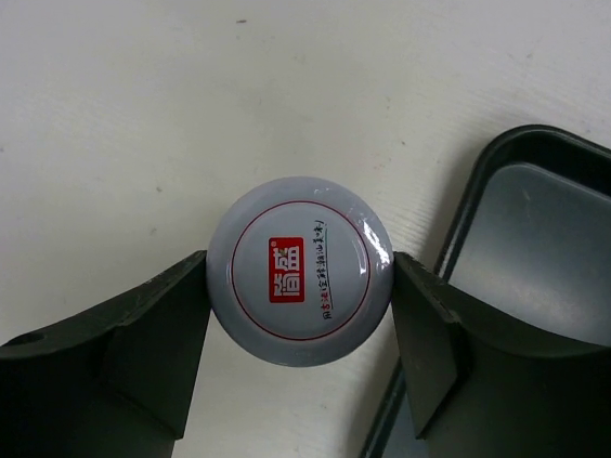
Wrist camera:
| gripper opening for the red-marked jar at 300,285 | 6cm |
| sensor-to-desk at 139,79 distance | 26cm |
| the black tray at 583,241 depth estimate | 25cm |
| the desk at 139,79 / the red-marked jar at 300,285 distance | 19cm |
